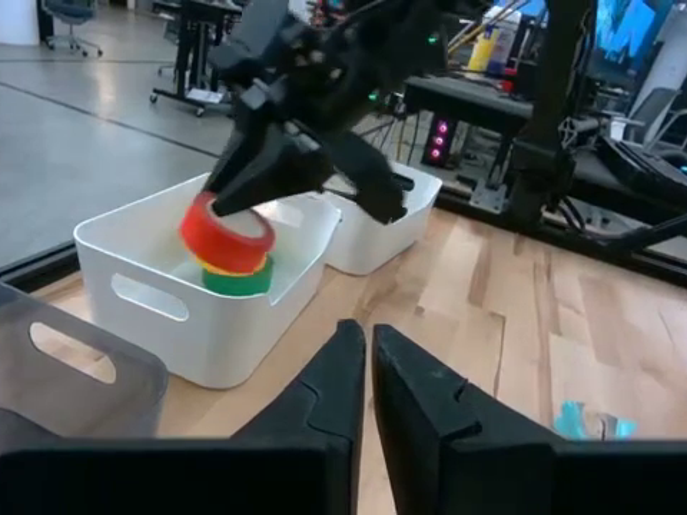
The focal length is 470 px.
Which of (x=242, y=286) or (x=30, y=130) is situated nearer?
(x=242, y=286)

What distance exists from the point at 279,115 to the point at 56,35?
16.639 feet

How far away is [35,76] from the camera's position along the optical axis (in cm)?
333.1

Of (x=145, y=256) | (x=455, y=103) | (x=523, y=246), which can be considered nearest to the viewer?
(x=145, y=256)

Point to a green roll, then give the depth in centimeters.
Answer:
(239, 283), 39.0 centimeters

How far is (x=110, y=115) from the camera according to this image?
117.82 inches

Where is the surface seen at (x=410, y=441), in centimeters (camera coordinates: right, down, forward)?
(1.1, 2.9, 7.4)

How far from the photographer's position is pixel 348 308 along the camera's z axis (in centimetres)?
44.3

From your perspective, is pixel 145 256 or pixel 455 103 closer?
pixel 145 256

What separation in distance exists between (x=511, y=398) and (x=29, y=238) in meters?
1.856

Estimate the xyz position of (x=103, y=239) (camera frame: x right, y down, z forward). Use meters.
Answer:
(-0.170, -0.013, 0.322)

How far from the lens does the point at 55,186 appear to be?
204.0 centimetres

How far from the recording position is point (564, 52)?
0.583 m

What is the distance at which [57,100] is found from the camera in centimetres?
299.3

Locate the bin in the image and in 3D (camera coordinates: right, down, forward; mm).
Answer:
(208, 306), at (-83, 30, 279)

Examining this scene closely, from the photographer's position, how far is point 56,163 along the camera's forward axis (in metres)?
2.235

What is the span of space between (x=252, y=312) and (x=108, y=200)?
6.685 ft

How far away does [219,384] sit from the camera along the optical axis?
12.36 inches

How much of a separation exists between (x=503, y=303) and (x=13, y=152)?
2578mm
